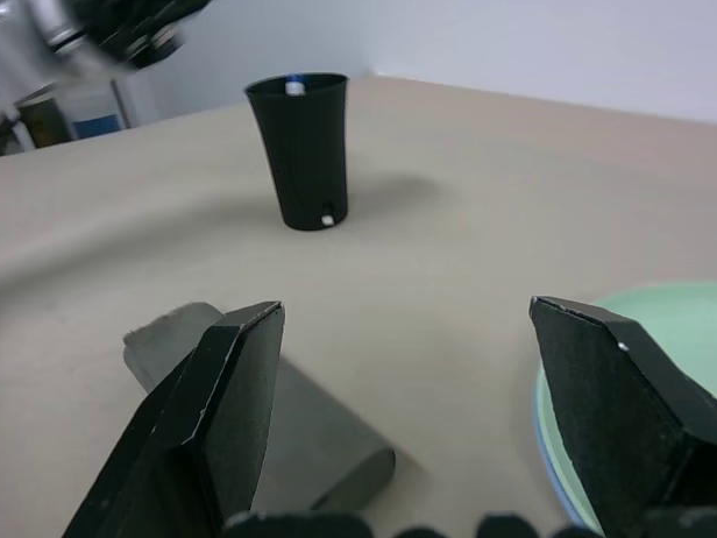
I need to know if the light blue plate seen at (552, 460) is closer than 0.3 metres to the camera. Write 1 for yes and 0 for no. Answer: 1
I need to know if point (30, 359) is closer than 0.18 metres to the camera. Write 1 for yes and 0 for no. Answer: 0
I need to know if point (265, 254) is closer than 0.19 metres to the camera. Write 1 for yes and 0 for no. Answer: 0
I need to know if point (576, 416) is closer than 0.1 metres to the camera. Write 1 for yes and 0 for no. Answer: 1
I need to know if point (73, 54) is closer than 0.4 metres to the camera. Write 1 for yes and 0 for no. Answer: 1
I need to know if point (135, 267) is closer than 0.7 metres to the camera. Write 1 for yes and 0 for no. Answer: 1
